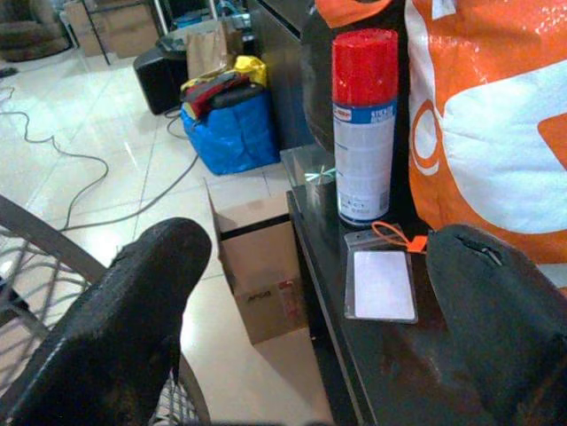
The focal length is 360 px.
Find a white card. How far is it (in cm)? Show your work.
Position in the image: (383, 286)
Opposite edges: (354, 287), (411, 286)
Apparent size = sqrt((411 - 354)^2 + (287 - 286)^2) = 57 px
Actual size ≈ 5.3 cm
Distance from the camera = focal length * actual size / apparent size = 360 * 5.3 / 57 = 33.5 cm
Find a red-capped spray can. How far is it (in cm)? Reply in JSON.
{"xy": [365, 53], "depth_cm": 30.1}
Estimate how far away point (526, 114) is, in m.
0.225
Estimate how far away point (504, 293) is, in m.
0.069
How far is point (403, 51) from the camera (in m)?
0.340
